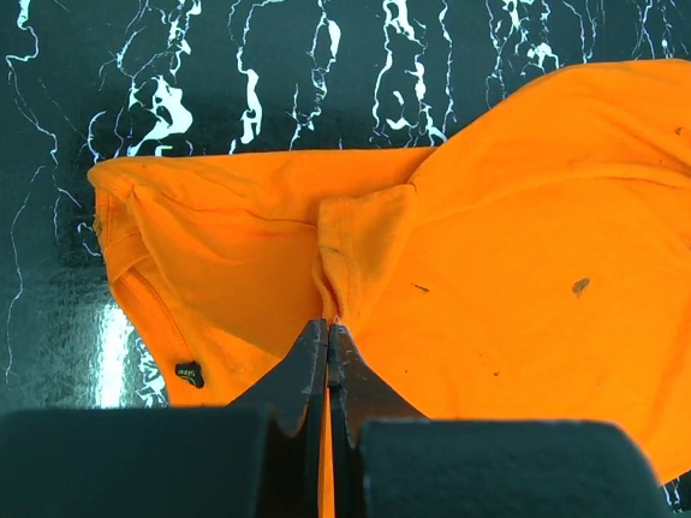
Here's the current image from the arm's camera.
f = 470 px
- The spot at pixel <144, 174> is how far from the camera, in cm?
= 27.9
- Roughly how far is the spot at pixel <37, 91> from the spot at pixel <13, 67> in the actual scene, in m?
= 0.019
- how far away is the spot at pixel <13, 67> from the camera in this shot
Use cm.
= 28.2
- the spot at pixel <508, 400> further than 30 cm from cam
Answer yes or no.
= yes
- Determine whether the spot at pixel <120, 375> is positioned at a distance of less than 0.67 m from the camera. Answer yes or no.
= yes
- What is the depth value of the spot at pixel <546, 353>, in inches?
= 14.6
